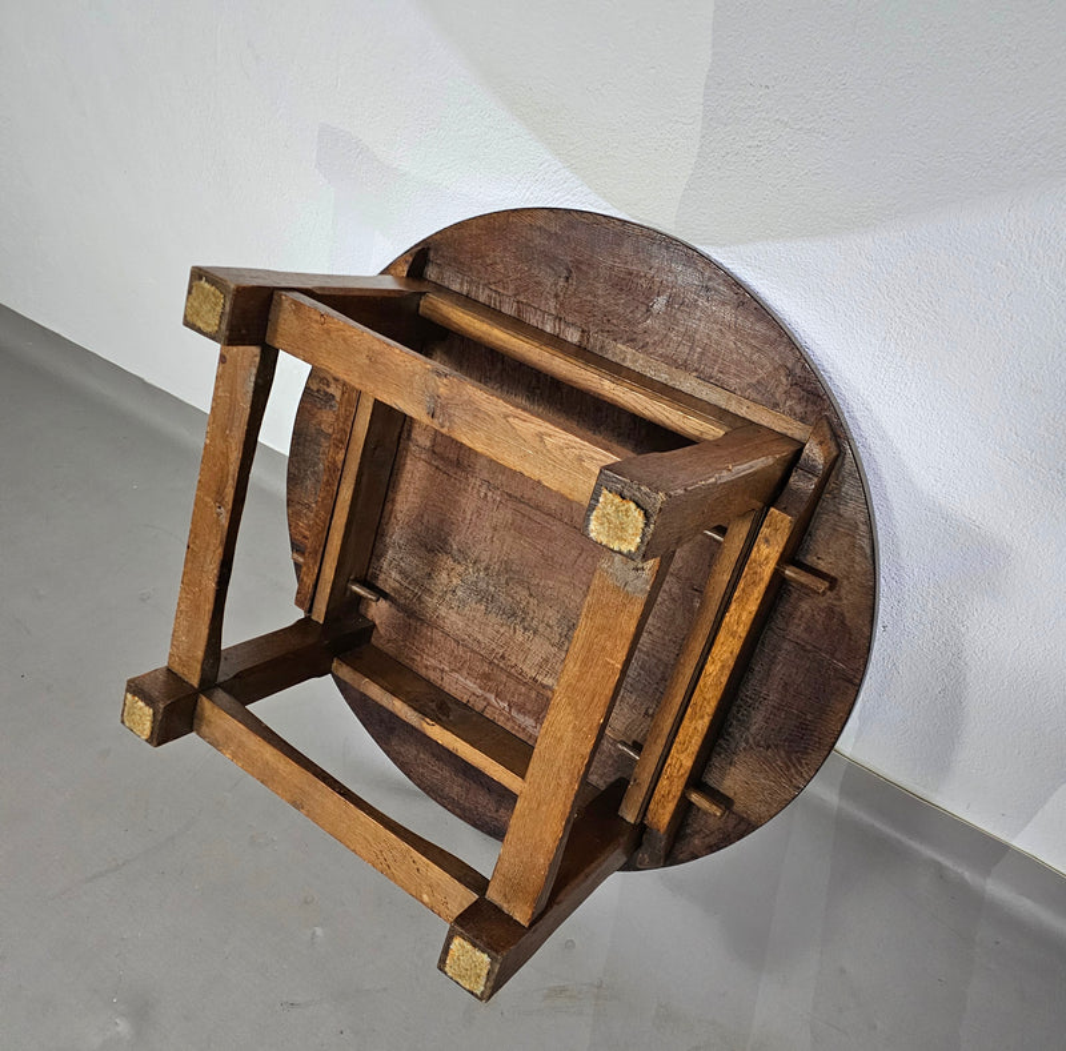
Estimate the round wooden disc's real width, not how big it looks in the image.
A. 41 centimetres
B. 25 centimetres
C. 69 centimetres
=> C.
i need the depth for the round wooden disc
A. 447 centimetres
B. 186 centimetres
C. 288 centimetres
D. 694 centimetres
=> B.
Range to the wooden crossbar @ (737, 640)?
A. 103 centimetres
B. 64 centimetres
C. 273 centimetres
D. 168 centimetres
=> D.
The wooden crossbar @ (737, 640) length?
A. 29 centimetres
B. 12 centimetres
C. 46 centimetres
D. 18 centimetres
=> C.
